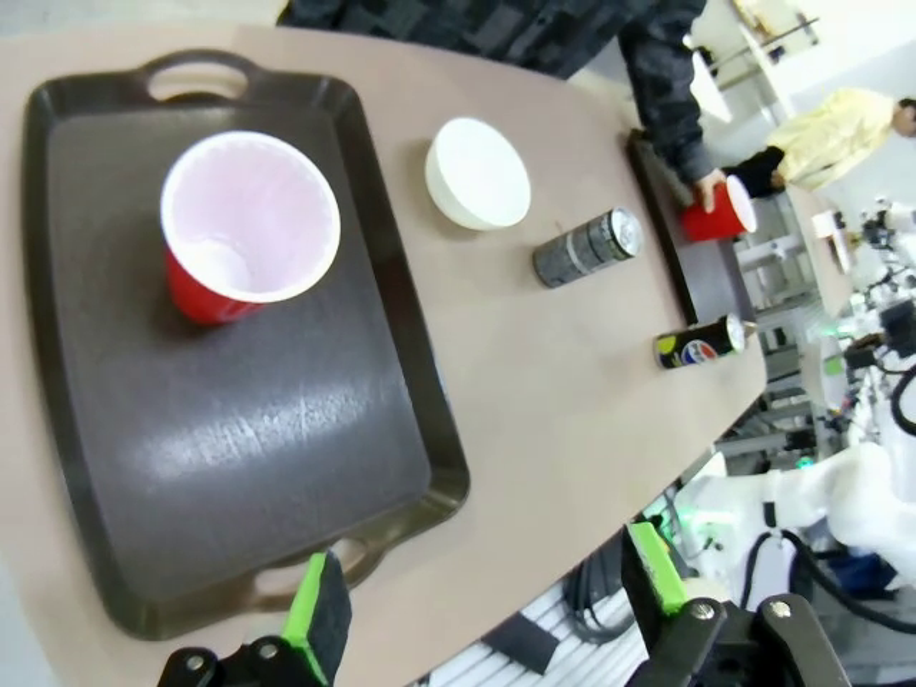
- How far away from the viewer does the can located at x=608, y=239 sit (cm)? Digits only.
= 49.2
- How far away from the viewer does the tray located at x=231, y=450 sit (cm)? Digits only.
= 33.5
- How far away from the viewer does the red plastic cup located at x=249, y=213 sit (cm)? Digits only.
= 31.0
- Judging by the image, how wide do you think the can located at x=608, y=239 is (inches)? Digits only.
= 1.9
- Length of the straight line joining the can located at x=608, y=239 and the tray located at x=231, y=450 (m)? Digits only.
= 0.392
